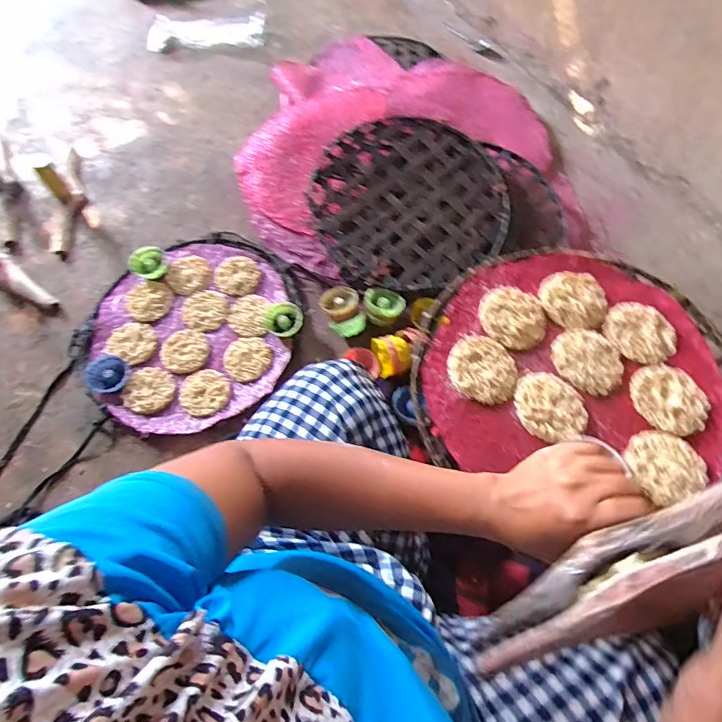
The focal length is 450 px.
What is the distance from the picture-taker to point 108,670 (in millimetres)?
178

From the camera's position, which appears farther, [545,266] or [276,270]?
[276,270]

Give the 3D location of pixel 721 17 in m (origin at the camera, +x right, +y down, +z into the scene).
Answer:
(0.585, -0.557, 0.724)

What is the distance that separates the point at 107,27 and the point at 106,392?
99.5 centimetres

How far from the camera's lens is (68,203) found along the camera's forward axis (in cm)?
87.2

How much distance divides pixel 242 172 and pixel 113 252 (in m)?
0.28

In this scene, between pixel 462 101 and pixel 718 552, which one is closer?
pixel 718 552

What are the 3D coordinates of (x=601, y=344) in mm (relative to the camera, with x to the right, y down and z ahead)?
(284, -19, 526)

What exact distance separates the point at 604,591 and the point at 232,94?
3.908 ft

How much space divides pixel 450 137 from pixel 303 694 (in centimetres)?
89.2

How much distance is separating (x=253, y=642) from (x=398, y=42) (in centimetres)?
128.4

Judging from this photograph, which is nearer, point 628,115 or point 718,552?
point 718,552

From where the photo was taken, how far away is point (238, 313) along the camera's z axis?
30.78 inches

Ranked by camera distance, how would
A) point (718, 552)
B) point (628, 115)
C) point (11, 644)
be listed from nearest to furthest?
point (11, 644) < point (718, 552) < point (628, 115)

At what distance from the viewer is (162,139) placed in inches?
37.31

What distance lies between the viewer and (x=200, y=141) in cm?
97.6

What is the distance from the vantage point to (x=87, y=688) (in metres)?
0.17

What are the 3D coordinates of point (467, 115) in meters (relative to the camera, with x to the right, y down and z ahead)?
(0.215, -0.498, 0.904)

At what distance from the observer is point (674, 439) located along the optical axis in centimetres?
47.9

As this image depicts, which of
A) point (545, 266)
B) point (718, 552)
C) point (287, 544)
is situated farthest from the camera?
point (545, 266)

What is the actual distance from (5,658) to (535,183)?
3.174ft

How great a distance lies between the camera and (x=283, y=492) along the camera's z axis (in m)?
0.35

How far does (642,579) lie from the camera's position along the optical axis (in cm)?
25.5
